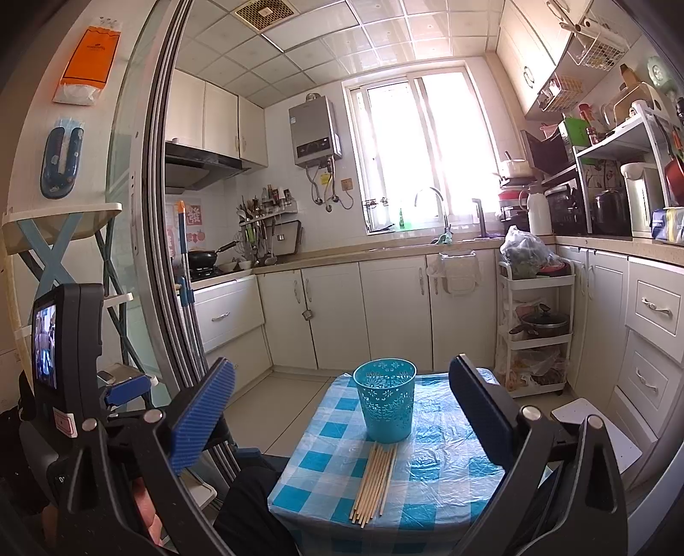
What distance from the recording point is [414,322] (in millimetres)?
1385

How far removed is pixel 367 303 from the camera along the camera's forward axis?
146.6cm

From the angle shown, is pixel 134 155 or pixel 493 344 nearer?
pixel 134 155

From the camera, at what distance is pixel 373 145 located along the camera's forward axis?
1.859 meters

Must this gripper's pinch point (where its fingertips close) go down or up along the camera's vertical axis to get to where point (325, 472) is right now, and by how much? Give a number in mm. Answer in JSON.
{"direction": "down", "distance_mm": 327}

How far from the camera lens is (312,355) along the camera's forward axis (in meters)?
1.671

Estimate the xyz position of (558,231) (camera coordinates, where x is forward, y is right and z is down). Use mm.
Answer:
(1081, 1223, -309)

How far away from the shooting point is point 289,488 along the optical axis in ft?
1.233

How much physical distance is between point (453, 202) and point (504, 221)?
40.7cm

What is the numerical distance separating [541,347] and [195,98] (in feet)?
8.494

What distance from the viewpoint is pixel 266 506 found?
1.087 feet

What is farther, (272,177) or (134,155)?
(272,177)

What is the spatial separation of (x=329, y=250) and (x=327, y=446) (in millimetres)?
1643

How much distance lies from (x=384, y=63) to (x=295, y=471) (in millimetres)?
2490

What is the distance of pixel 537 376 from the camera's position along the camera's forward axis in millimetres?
971

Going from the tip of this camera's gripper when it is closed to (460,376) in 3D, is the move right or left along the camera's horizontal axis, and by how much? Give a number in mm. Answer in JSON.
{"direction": "right", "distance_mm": 50}

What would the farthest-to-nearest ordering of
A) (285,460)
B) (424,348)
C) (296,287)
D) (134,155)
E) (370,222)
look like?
(370,222) > (296,287) > (424,348) > (285,460) > (134,155)

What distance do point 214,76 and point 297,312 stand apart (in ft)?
6.103

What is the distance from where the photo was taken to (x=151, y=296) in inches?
17.50

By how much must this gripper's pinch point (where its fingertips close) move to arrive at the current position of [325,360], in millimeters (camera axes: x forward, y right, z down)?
(1514, -102, 436)

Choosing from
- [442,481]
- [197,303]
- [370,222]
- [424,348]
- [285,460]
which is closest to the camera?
[442,481]

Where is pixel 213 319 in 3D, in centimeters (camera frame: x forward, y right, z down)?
(130.1, -69.5, 17.9)

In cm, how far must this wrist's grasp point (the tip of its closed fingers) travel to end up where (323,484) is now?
42.2

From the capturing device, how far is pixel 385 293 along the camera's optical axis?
1.416 metres

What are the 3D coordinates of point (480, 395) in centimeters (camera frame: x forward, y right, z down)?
(8.4, 5.3, 4.2)

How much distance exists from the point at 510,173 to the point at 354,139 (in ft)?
3.900

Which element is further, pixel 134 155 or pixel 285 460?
pixel 285 460
